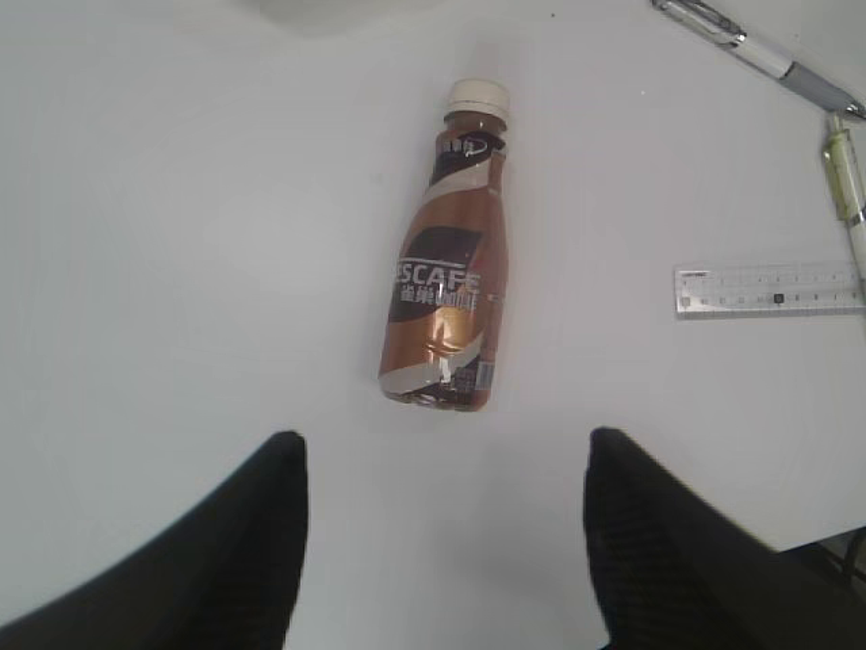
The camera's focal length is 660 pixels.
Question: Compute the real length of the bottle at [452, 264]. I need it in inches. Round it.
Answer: 6 in.

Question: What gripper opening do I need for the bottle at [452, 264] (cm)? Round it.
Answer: 5 cm.

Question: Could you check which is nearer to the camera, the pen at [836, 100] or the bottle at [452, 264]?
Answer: The bottle.

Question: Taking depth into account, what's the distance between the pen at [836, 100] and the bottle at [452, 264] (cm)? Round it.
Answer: 24 cm.

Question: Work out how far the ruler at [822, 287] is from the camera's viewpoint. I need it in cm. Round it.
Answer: 37 cm.

